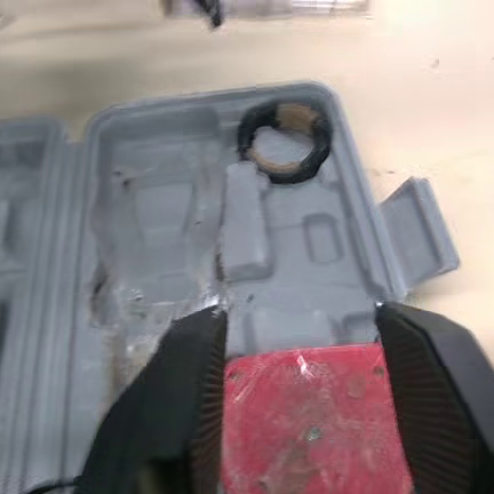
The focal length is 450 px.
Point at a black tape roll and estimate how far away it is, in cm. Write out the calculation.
Pixel: (297, 117)
Opposite edges: (236, 138), (330, 147)
Size in the image = sqrt((330 - 236)^2 + (147 - 138)^2) = 94 px
Real size ≈ 4.6 cm
Depth = focal length * real size / size in the image = 450 * 4.6 / 94 = 22.0 cm
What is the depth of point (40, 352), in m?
0.167
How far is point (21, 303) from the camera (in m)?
0.181
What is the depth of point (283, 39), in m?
0.285
